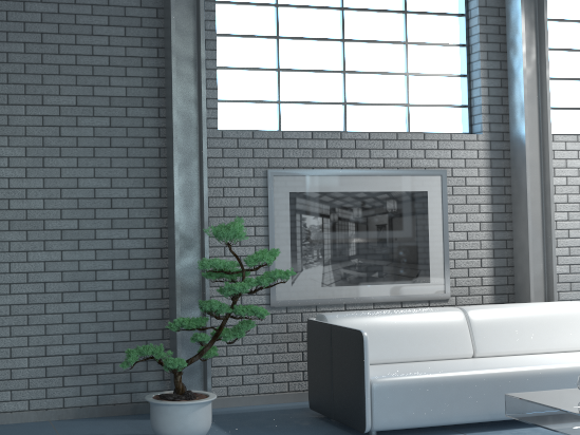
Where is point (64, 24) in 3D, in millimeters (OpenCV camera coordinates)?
(-1567, -1345, 6398)

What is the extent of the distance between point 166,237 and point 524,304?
8.57 ft

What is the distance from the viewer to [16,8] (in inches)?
247

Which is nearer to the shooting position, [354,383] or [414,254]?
[354,383]

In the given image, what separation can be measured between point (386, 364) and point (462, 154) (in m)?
2.05

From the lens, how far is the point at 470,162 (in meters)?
7.56

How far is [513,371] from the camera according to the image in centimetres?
604

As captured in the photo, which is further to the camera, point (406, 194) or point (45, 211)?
point (406, 194)

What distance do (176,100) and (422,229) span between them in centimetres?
221

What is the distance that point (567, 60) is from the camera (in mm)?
8160

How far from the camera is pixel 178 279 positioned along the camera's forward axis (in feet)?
20.8

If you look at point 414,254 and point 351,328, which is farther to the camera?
point 414,254

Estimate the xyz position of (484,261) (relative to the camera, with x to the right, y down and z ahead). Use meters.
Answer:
(1.53, 0.34, 7.59)

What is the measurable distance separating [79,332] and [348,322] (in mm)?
1837

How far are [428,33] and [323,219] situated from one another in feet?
6.03

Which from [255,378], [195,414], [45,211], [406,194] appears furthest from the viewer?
[406,194]

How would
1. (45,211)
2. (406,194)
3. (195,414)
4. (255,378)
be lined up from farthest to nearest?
1. (406,194)
2. (255,378)
3. (45,211)
4. (195,414)

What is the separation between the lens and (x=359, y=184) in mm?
7183

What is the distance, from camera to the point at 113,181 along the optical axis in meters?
6.50

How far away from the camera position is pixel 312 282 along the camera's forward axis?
7025mm

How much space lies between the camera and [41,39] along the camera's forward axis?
249 inches

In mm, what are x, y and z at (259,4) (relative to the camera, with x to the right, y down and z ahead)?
(-235, -1626, 7125)

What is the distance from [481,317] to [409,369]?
93 centimetres
